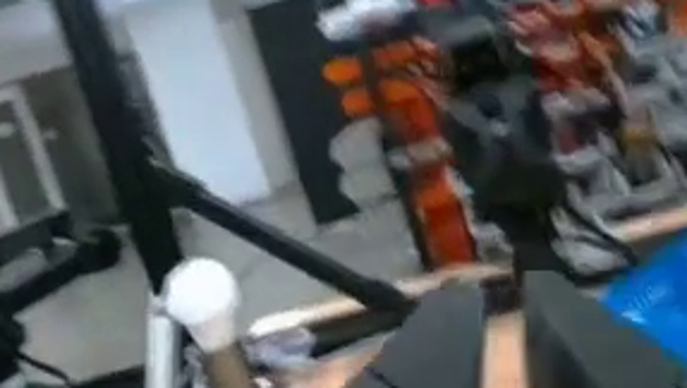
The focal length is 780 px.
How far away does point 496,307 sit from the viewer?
2.417 feet

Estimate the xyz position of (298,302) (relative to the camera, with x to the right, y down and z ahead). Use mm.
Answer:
(-47, 121, 874)

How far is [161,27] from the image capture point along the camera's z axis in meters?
4.363

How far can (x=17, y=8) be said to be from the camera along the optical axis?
165.32 inches

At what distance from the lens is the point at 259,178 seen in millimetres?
4409

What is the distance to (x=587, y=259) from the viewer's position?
73.3cm

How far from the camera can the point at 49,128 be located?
4.184 metres

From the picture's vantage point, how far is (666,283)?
576 mm

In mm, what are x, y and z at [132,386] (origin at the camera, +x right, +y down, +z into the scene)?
(-216, 200, 835)

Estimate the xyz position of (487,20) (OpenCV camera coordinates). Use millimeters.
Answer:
(118, -141, 613)

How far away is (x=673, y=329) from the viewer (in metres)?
0.465

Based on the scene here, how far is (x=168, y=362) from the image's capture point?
730 millimetres
